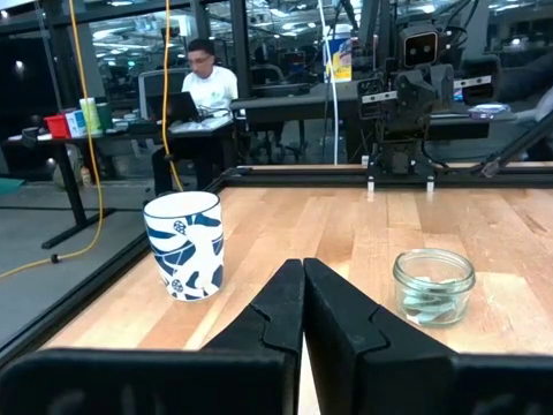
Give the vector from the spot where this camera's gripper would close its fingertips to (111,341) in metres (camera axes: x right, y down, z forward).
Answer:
(-0.170, 0.113, 0.252)

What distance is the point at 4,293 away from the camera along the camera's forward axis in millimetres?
2172

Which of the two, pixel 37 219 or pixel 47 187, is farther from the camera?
pixel 47 187

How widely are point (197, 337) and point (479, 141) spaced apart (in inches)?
37.60

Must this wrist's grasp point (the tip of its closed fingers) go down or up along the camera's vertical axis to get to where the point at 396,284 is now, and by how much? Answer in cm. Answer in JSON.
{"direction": "down", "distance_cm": 5.3}

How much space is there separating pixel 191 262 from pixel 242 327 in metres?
0.34

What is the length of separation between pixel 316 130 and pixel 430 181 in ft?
2.43

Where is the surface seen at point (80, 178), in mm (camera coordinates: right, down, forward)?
(-1925, -287, 3559)

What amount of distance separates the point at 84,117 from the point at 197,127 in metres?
0.78

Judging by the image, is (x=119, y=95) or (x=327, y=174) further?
(x=119, y=95)

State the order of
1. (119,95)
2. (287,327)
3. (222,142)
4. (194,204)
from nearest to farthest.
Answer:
1. (287,327)
2. (194,204)
3. (222,142)
4. (119,95)

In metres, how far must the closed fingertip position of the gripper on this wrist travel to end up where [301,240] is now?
0.44

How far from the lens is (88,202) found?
3.48 m

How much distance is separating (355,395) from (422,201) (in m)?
0.64

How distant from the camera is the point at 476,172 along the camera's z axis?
2.326ft

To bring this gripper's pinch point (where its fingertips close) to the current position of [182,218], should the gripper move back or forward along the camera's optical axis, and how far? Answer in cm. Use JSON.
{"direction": "forward", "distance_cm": 26.6}

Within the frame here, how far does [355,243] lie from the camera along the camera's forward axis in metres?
0.53

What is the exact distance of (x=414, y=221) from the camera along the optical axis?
58.3 centimetres

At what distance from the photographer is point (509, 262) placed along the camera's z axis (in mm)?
452

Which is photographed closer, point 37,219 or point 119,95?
point 37,219

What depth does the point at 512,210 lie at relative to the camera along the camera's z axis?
594 mm

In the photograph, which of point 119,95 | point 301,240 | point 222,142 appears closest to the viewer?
point 301,240

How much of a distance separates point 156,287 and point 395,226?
35.5 centimetres

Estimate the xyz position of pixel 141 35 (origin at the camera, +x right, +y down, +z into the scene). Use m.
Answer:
(-1.299, -1.649, 3.515)

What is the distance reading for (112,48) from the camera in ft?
11.79

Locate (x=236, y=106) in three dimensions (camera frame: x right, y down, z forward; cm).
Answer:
(-12.2, -30.6, 113.4)

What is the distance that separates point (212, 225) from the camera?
1.300 feet
